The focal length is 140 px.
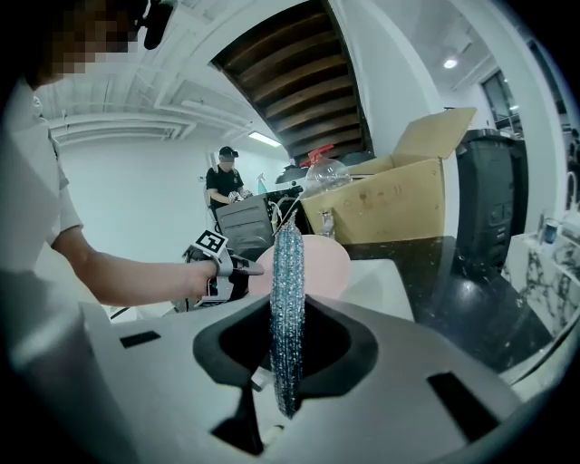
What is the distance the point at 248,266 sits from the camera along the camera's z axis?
1.044 ft

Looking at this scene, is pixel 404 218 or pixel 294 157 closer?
pixel 404 218

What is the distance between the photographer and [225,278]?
25.7 cm

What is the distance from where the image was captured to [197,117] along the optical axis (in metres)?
1.476

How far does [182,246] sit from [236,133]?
2.383m

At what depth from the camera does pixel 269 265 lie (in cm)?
38.7

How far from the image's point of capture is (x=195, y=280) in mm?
214

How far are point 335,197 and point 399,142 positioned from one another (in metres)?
0.689

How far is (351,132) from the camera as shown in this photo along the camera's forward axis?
1.793 meters

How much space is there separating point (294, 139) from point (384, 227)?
2083 mm

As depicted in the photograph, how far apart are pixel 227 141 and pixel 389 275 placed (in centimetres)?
338.5

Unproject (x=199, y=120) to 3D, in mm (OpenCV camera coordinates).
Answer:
(-1393, -1614, 1545)

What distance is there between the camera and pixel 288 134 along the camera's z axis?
196.4 cm

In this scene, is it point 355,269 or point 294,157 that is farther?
point 294,157

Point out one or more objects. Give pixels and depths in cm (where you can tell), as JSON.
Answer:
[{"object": "plate", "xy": [313, 269], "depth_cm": 32.3}, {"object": "person", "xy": [225, 182], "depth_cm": 169.2}, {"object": "cardboard box", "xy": [390, 195], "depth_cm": 40.7}, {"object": "scrubber", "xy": [287, 309], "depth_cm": 7.7}, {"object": "dark bin", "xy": [489, 195]}]

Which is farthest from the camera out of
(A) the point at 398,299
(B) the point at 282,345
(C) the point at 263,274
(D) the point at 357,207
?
(D) the point at 357,207

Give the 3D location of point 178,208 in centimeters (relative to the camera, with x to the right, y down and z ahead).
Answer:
(-166.7, -26.6, 169.7)

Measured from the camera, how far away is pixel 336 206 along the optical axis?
512 mm
